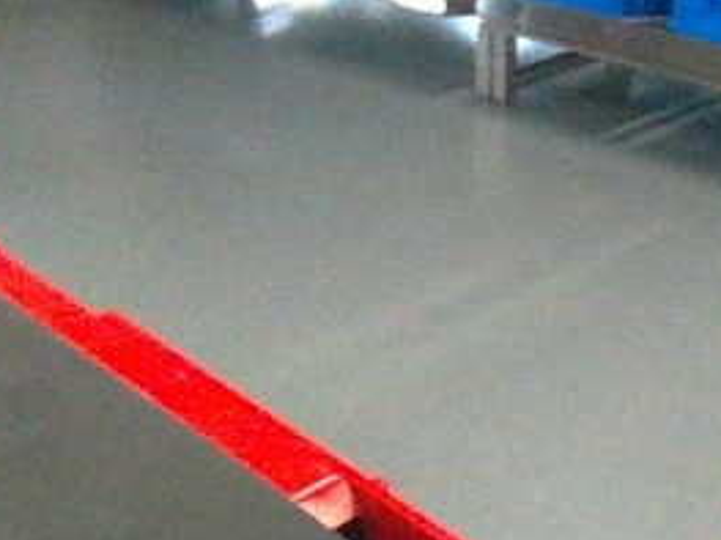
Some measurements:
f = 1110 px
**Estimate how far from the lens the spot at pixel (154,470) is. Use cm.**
54.9 centimeters, roughly.

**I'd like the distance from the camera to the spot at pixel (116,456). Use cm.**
56.3 centimeters or so.

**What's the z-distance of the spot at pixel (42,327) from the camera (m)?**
0.689 meters or so.

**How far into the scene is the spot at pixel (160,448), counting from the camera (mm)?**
That's 565 millimeters.

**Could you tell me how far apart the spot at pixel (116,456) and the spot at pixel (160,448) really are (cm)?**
About 2.1 centimeters apart.

